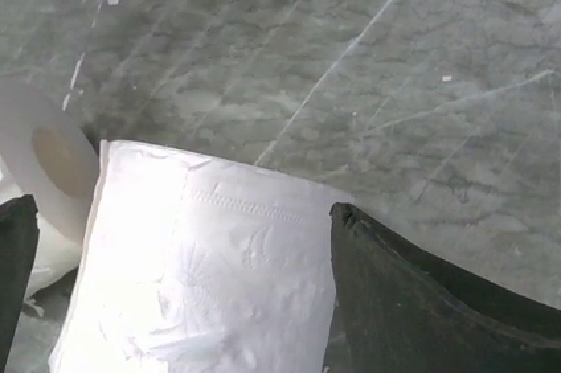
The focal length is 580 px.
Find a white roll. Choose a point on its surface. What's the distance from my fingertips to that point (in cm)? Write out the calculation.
Where the fingertips would meet: at (178, 212), depth ≈ 14.9 cm
White roll: at (192, 344), depth ≈ 19.8 cm
Ahead = object depth - fingertip depth = 19.8 - 14.9 = 4.9 cm
Right of the fingertips ≈ 0.3 cm
Down from the fingertips ≈ 5.2 cm
Distance = sqrt(ahead^2 + right^2 + down^2) = sqrt(4.9^2 + 0.3^2 + 5.2^2) = 7.2 cm
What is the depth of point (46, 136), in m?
0.30
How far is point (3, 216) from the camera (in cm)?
12.7
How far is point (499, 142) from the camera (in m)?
0.28
